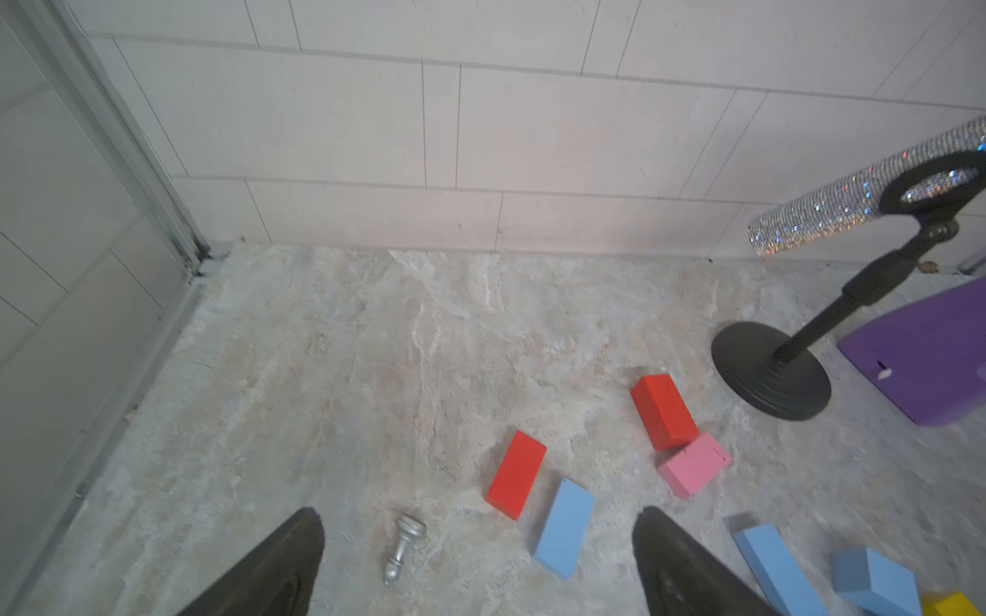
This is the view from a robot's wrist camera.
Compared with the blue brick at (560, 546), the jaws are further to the left in the image.
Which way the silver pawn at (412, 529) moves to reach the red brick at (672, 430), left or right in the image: right.
